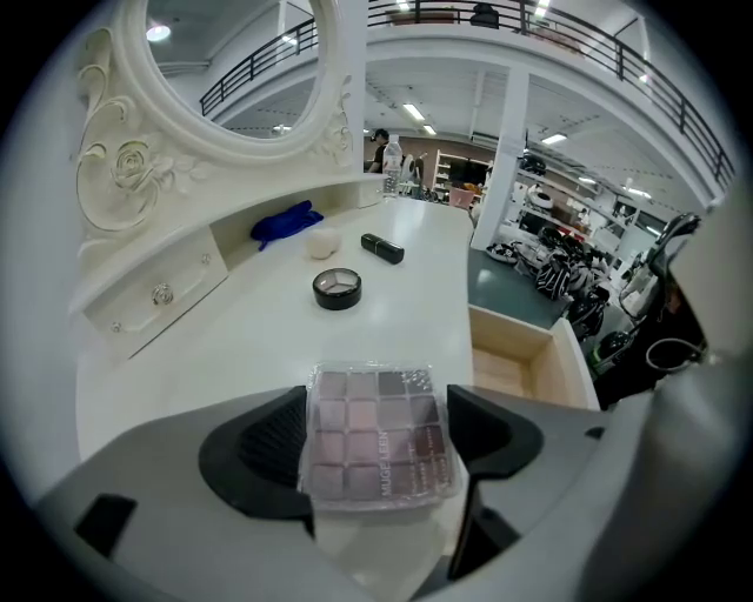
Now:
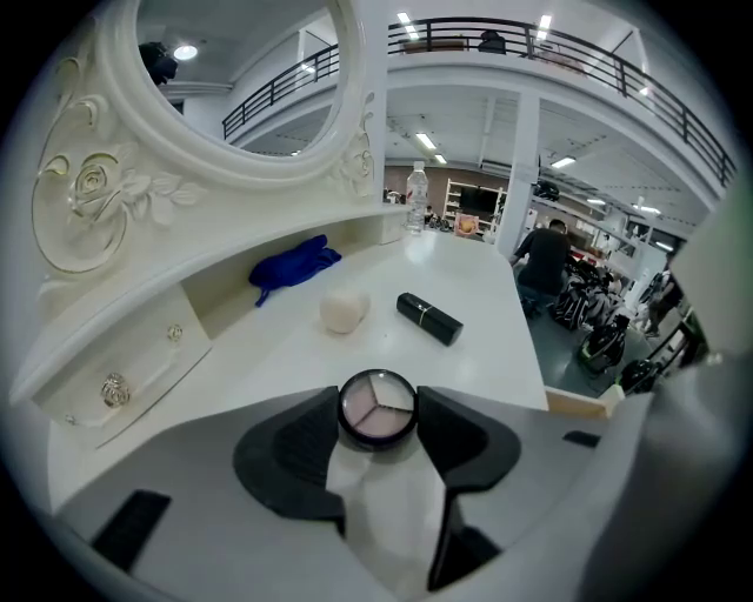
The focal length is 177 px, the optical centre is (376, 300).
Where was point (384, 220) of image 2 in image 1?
[360, 186]
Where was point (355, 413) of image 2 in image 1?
[323, 284]
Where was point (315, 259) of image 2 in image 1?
[302, 218]
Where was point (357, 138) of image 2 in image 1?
[335, 117]
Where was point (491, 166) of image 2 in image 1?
[481, 138]
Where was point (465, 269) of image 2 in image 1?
[426, 225]
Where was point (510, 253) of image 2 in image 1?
[494, 224]
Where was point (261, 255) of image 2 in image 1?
[260, 216]
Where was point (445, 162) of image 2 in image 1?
[434, 133]
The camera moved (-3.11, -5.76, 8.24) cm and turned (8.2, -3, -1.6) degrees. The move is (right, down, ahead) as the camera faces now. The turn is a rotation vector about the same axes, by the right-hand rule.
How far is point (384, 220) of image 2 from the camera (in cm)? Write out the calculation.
In image 1: (360, 186)
Lens distortion: too large to triangulate
Depth by eye ≈ 39.7 cm
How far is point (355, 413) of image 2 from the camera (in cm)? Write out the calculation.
In image 1: (323, 284)
Lens distortion: too large to triangulate
Depth by eye ≈ 9.9 cm
